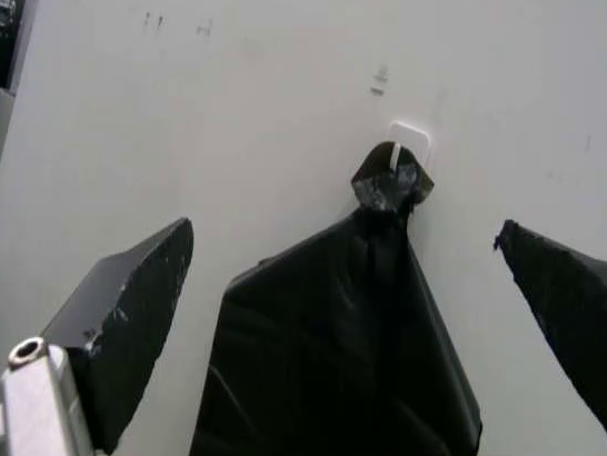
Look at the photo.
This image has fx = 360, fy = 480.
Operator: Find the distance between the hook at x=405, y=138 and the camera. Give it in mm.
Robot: ~411mm
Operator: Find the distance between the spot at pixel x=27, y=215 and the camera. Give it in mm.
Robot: ~667mm
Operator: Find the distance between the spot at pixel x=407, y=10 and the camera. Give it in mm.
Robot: ~423mm
